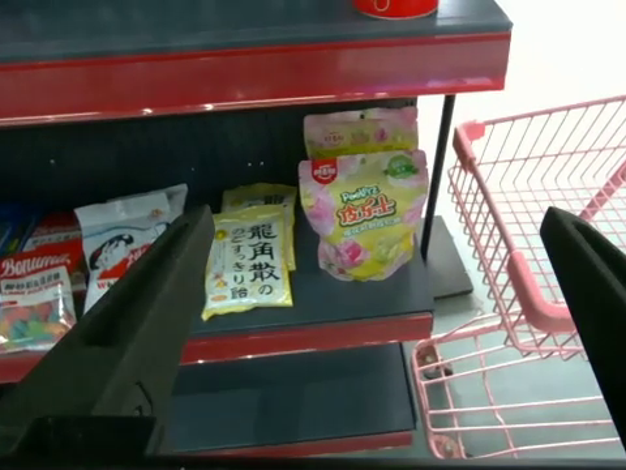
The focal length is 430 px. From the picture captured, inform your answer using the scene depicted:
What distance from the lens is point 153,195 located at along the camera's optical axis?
2.364 ft

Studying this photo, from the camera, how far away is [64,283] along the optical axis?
652mm

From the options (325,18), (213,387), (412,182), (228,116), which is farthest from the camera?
(213,387)

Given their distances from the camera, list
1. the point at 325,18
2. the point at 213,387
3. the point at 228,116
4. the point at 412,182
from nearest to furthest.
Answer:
the point at 325,18 → the point at 412,182 → the point at 228,116 → the point at 213,387

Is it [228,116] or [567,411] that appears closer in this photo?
[228,116]

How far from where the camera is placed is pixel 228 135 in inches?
28.18

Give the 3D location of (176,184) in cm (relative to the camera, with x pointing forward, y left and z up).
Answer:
(78.9, 24.5, 9.0)

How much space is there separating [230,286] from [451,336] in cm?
62.0

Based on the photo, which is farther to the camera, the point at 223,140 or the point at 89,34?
the point at 223,140

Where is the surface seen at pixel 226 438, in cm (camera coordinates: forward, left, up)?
(90.6, 18.1, -42.5)

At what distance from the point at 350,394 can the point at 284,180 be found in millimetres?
492

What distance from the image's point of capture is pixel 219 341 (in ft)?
2.050

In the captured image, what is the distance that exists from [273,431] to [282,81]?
0.798 metres

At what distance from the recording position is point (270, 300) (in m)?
0.631

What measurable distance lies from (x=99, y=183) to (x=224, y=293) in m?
0.334

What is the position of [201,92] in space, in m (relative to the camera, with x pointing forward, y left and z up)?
(0.309, 0.079, 0.101)

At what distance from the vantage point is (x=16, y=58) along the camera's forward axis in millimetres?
303

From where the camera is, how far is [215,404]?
94.9 centimetres

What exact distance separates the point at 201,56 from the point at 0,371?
1.922 feet

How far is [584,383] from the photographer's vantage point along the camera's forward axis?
1.048 metres

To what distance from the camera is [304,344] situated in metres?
0.626

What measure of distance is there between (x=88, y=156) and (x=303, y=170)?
1.324 ft

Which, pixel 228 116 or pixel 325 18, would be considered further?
pixel 228 116
